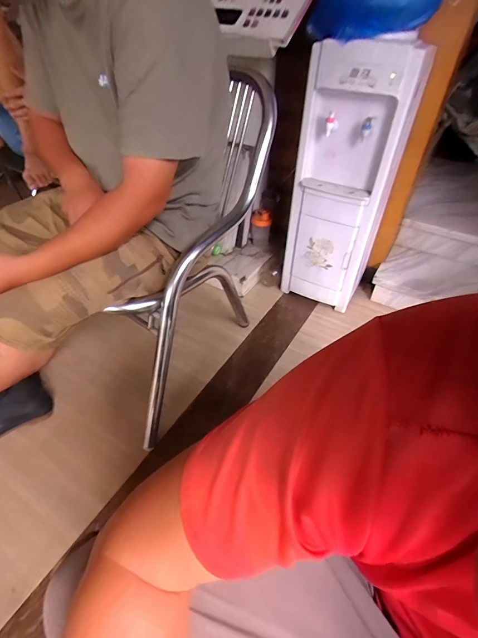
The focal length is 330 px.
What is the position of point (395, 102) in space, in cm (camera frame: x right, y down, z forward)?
(43.8, -60.6, 93.3)

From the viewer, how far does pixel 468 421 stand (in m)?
0.164

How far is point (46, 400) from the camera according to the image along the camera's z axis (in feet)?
3.273

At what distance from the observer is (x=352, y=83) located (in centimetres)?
90.5

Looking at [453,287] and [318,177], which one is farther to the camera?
[453,287]

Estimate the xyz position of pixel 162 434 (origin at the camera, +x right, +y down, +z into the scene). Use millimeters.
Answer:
(-223, 337, 970)

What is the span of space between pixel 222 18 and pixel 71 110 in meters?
0.565

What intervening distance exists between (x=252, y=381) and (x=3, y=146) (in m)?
1.393

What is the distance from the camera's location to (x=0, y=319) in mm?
593

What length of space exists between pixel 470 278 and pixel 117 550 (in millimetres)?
1707

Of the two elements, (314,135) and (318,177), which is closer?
(314,135)

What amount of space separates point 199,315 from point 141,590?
3.651 feet

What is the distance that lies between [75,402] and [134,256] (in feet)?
1.986

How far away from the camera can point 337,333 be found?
4.258 ft

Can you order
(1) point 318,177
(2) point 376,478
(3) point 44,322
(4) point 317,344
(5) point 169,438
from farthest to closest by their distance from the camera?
(4) point 317,344 > (1) point 318,177 > (5) point 169,438 > (3) point 44,322 > (2) point 376,478

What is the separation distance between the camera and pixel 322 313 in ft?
4.578

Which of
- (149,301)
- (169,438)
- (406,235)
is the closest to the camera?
(149,301)

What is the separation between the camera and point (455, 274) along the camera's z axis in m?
1.537

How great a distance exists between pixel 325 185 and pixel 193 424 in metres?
0.896

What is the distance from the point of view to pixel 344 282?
1.318 metres

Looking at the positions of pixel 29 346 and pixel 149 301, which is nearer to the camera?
pixel 29 346

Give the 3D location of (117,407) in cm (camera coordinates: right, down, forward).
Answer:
(-37.9, 27.6, 104.0)

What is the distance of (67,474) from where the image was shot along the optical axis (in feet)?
2.900
